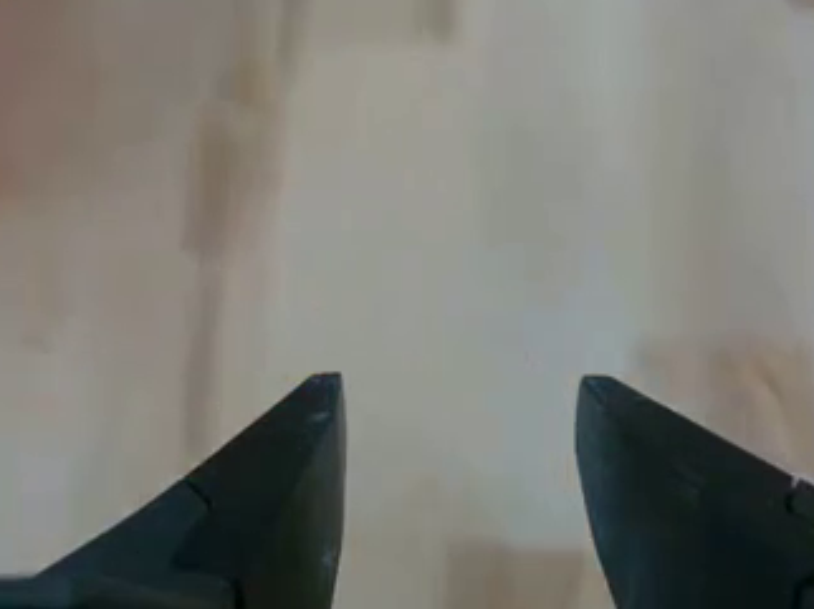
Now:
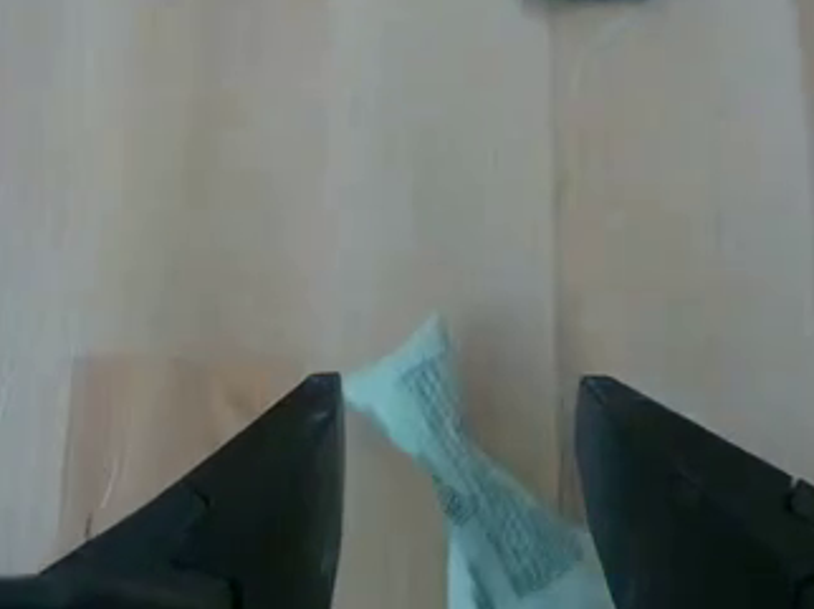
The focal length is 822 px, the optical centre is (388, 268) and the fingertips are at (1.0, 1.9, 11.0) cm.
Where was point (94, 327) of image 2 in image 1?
[637, 322]
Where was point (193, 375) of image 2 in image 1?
[726, 360]
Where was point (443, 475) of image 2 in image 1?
out of view
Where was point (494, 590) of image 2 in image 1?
out of view
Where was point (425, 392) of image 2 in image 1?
out of view
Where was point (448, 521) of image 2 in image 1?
out of view
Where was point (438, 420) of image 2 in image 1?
out of view
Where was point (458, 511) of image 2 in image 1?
out of view
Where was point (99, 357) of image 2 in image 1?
[649, 344]
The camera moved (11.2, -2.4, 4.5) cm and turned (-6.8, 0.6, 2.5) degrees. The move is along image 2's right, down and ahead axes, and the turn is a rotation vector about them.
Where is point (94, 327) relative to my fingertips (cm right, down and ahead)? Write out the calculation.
In image 1: (637, 322)
Lens distortion: small
With the camera's turn undone = (637, 322) rotated by (6.8, -0.6, -2.5) degrees = (628, 214)
Shift in x = 628 - 94 = 534 px
Pixels from centre = 628 - 388 = 240 px
Depth = (focal length × move right - pixels from centre × move ahead) / shift = (822 × 11.2 - 240 × 4.5) / 534 = (9206.4 - 1080) / 534 = 8126.4 / 534 = 15.2 cm
Right of the camera = (x - centre x) × depth / focal length = (94 - 388) × 15.2 / 822 = -5.4 cm
Down from the camera = (y - centre y) × depth / focal length = (327 - 268) × 15.2 / 822 = 1.1 cm
From the fingertips = (right, down, depth) - fingertips = (-5.4, 1.1, 15.2) - (1.0, 1.9, 11.0) = (-6.4, -0.8, 4.2) cm
Between the fingers? no
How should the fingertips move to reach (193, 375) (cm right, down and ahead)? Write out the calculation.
In image 1: (726, 360)
Lens distortion: small
With the camera's turn undone = (726, 360) rotated by (6.8, -0.6, -2.5) degrees = (716, 247)
Shift in x = 716 - 193 = 523 px
Pixels from centre = 716 - 388 = 328 px
Depth = (focal length × move right - pixels from centre × move ahead) / shift = (822 × 11.2 - 328 × 4.5) / 523 = (9206.4 - 1476) / 523 = 7730.4 / 523 = 14.8 cm
Right of the camera = (x - centre x) × depth / focal length = (193 - 388) × 14.8 / 822 = -3.5 cm
Down from the camera = (y - centre y) × depth / focal length = (375 - 268) × 14.8 / 822 = 1.9 cm
From the fingertips = (right, down, depth) - fingertips = (-3.5, 1.9, 14.8) - (1.0, 1.9, 11.0) = (-4.5, 0.0, 3.8) cm
Between the fingers? no
